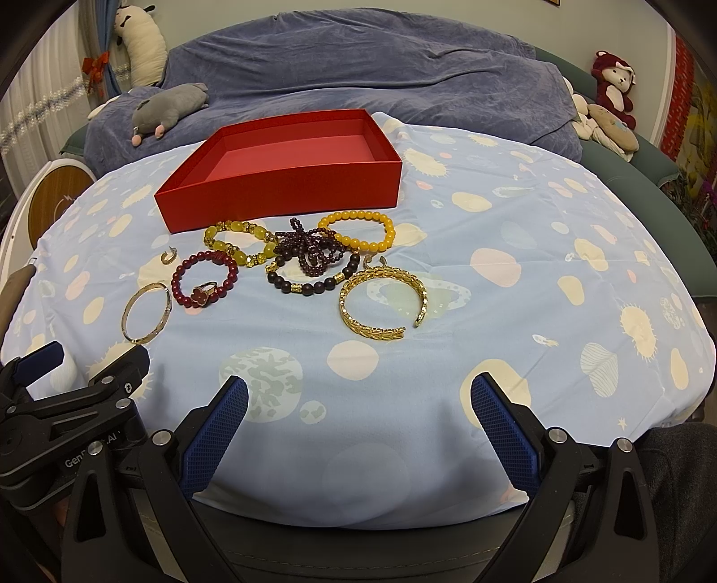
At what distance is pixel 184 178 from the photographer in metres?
0.26

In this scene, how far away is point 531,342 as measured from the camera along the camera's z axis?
0.16 meters

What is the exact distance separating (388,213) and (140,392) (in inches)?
10.01

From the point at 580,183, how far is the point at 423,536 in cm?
58.8

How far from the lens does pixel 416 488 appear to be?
0.11m

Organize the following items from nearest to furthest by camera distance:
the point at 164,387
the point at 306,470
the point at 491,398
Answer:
the point at 491,398, the point at 306,470, the point at 164,387

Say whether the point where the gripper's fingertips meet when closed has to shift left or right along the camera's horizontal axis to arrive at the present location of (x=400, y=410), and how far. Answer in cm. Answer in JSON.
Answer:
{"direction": "right", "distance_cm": 2.1}

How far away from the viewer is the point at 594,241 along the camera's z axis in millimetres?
246

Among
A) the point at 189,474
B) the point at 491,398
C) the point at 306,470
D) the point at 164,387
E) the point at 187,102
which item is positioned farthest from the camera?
the point at 187,102

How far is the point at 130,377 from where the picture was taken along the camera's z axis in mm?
101

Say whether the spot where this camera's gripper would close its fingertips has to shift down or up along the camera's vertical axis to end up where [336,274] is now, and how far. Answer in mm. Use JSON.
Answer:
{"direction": "up", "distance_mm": 56}

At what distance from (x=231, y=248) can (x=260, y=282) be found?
48 mm

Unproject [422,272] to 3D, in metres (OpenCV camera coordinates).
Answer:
(0.047, -0.022, 0.205)

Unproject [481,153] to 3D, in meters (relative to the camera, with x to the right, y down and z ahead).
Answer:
(0.204, -0.249, 0.388)

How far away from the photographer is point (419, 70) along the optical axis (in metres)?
0.94

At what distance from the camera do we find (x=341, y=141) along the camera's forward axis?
1.254ft

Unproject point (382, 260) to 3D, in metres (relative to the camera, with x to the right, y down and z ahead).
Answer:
(0.018, -0.032, 0.211)

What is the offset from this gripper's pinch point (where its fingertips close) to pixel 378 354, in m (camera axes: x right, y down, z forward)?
(0.010, -0.005, 0.033)

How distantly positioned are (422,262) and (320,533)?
0.642ft

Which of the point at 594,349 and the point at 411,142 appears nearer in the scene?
the point at 594,349

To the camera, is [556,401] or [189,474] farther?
[556,401]

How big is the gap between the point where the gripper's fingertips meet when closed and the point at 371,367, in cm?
2.8

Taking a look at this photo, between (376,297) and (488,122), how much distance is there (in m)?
1.01

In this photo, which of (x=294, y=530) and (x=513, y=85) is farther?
(x=513, y=85)

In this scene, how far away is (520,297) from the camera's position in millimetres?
190

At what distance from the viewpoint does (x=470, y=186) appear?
0.987 ft

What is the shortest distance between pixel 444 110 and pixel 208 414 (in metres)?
1.09
